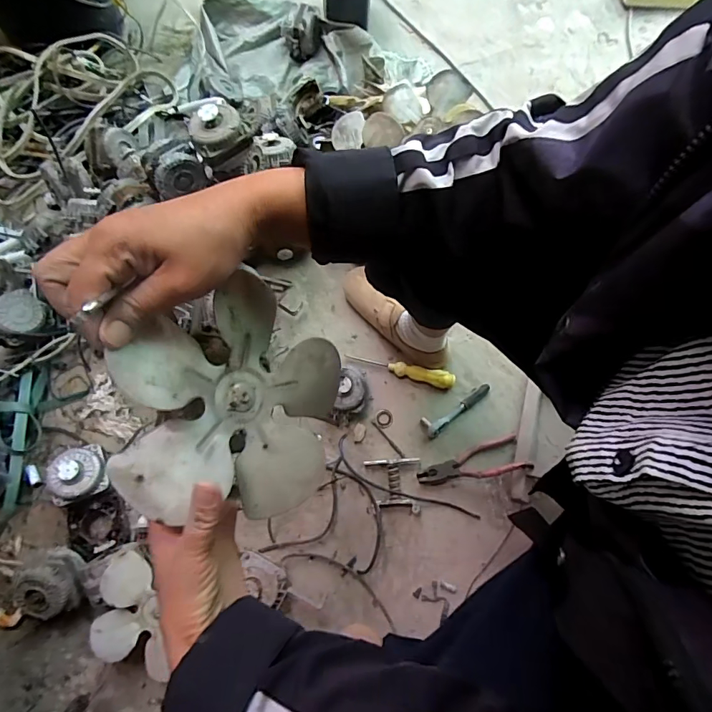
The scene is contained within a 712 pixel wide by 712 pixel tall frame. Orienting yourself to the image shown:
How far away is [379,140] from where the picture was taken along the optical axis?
69.9cm

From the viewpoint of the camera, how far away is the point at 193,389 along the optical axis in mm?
295

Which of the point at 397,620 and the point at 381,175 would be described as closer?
the point at 381,175

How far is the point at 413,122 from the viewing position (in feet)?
2.327

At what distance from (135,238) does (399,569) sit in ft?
2.204

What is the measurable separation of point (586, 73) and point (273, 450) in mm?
1120

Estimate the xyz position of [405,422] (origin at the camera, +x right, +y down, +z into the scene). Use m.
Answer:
(0.090, 0.121, 0.798)

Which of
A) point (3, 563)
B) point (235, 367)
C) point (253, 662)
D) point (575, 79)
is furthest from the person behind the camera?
point (575, 79)

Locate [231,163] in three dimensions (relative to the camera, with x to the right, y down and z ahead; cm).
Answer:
(-19.6, -30.2, 68.5)

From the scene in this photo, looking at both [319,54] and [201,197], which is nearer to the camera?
[201,197]

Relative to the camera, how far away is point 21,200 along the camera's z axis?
80.9 centimetres

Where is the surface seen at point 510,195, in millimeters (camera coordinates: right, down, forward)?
(102, -106, 289)

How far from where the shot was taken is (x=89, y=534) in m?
0.686

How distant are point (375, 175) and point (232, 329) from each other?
0.147 metres

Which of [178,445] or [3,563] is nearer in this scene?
[178,445]

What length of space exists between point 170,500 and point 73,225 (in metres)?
0.645

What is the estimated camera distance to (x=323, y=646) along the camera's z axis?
0.944 ft

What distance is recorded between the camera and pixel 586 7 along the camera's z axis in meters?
1.052

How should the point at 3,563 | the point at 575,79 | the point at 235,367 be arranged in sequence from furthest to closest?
the point at 575,79 > the point at 3,563 > the point at 235,367

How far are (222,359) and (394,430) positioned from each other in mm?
509

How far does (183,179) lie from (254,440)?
545mm

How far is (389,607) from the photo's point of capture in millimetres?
704

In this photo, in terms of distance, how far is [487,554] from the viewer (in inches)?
28.69
